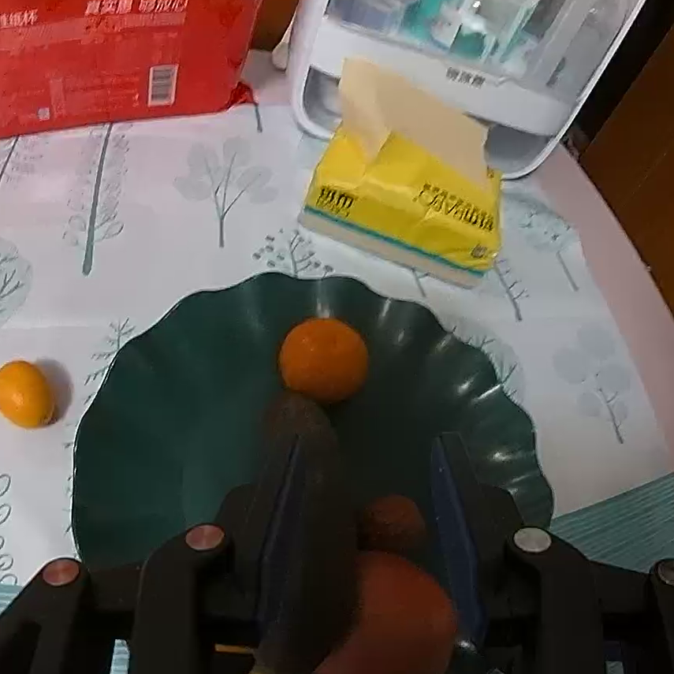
Operator: Suppose you set the yellow tissue pack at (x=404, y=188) and the dark brownish fruit at (x=396, y=650) one over the other. Which one could fully conceal the other beneath it, the yellow tissue pack or the dark brownish fruit at (x=396, y=650)?
a) the dark brownish fruit
b) the yellow tissue pack
Robot: b
Operator: Which one is the better candidate to be covered up by placing the other over it, the yellow tissue pack or the dark brownish fruit at (x=396, y=650)?
a) the dark brownish fruit
b) the yellow tissue pack
Robot: a
Operator: If depth keying removed only the more distant of the dark brownish fruit at (x=396, y=650) and the yellow tissue pack, would the yellow tissue pack disappear from the picture?
a) yes
b) no
Robot: a
Operator: In a depth visualization where nearer surfaces are drawn brighter, which would appear brighter, the small orange at (x=322, y=351) or the dark brownish fruit at (x=396, y=650)?
a) the dark brownish fruit
b) the small orange
Robot: a
